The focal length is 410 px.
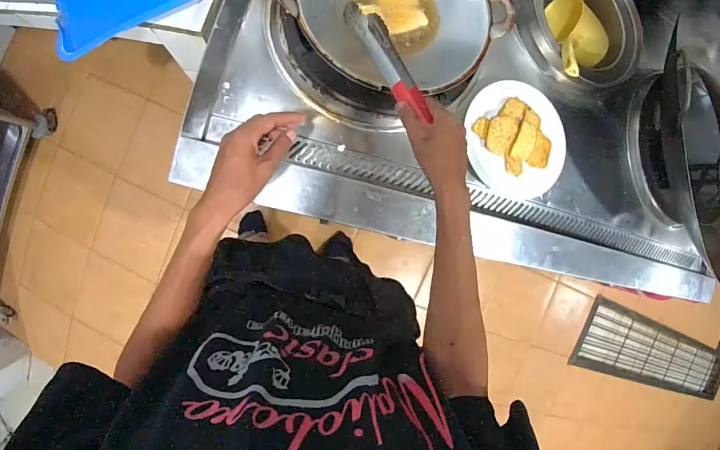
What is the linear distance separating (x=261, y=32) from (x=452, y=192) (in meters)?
0.450

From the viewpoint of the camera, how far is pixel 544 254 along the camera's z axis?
0.733m

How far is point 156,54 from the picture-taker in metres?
1.283

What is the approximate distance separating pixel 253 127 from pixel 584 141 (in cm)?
72.6

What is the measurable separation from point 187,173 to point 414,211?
371mm

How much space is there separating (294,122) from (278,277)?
0.610ft

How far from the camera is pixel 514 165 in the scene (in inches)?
28.60

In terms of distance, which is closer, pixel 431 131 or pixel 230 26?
pixel 431 131

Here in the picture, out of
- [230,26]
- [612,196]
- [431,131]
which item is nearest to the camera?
[431,131]

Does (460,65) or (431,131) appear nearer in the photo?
(431,131)

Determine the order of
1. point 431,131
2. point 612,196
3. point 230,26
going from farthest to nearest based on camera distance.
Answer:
point 612,196, point 230,26, point 431,131

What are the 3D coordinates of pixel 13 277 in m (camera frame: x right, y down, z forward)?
(-1.388, 0.237, 1.209)

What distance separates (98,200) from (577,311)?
200.3 cm

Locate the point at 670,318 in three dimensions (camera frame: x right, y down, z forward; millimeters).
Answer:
(1661, 529, 1708)

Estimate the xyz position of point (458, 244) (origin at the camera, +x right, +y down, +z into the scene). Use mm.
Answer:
(108, 22, 447)

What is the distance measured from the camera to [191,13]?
65.1 cm

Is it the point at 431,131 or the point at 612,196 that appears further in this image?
the point at 612,196

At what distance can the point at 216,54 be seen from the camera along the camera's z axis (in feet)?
2.001

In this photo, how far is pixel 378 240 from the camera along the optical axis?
1.402m

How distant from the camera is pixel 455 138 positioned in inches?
18.92

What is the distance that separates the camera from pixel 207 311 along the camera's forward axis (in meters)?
0.384

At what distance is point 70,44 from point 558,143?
988mm

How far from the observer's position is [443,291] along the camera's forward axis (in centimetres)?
44.2
